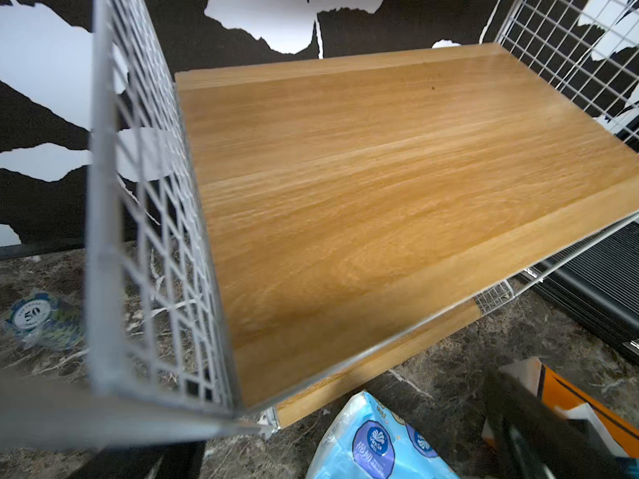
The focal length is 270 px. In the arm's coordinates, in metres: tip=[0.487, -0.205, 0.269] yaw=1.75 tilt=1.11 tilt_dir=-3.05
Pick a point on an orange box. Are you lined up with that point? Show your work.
Orange box: pixel (553, 390)
Where the gripper would land if lowered vertically: (313, 423)
Error right in the picture ~ 0.239 m
Error up in the picture ~ 0.025 m
Picture right, in the arm's axes = (cos(yaw), sin(yaw)) = (cos(1.75), sin(1.75)) = (-0.178, 0.984)
Picture up, in the arm's axes = (-sin(yaw), cos(yaw)) = (-0.984, -0.178)
Move = error right * picture right + error up * picture up = 0.239 * (-0.178, 0.984) + 0.025 * (-0.984, -0.178) = (-0.067, 0.231) m
Target = tip + move = (0.487, -0.205) + (-0.067, 0.231) = (0.420, 0.026) m
Distance to move = sqrt((-0.067)**2 + 0.231**2) = 0.241 m
Lined up (within 0.02 m)? 0.241 >= 0.02, so no
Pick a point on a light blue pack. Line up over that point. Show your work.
Light blue pack: pixel (370, 444)
Where the gripper would land if lowered vertically: (313, 423)
Error right in the picture ~ 0.049 m
Error up in the picture ~ -0.017 m
Picture right, in the arm's axes = (cos(yaw), sin(yaw)) = (cos(1.75), sin(1.75)) = (-0.178, 0.984)
Picture up, in the arm's axes = (-sin(yaw), cos(yaw)) = (-0.984, -0.178)
Move = error right * picture right + error up * picture up = 0.049 * (-0.178, 0.984) + (-0.017) * (-0.984, -0.178) = (0.008, 0.051) m
Target = tip + move = (0.487, -0.205) + (0.008, 0.051) = (0.495, -0.154) m
Distance to move = sqrt(0.008**2 + 0.051**2) = 0.052 m
Lined up before the move (within 0.02 m)? 0.052 >= 0.02, so no
